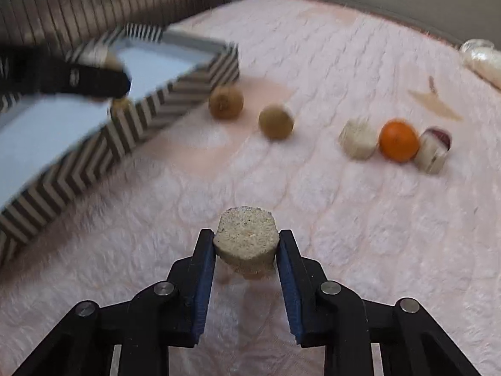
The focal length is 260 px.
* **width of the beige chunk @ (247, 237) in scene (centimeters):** 2.7
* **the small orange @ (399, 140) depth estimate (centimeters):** 16.6
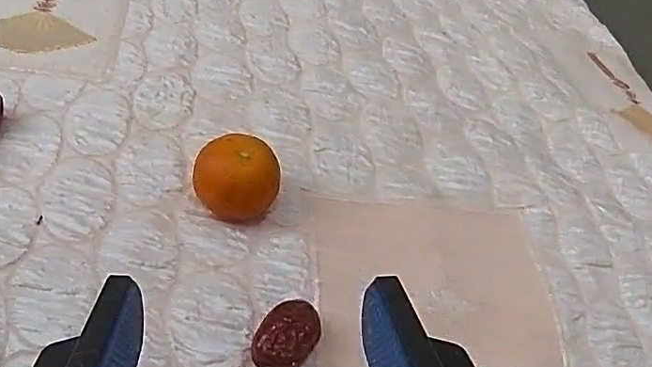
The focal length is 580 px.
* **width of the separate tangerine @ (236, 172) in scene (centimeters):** 3.4
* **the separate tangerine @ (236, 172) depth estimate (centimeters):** 22.0
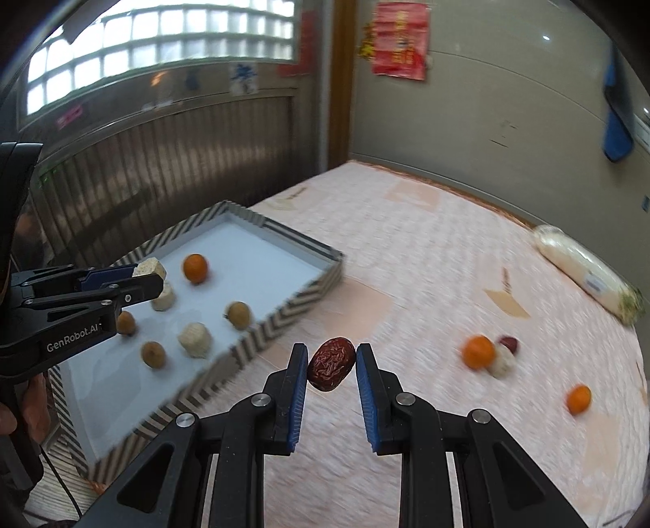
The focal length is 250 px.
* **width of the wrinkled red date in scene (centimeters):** 1.8
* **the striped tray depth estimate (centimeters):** 15.5
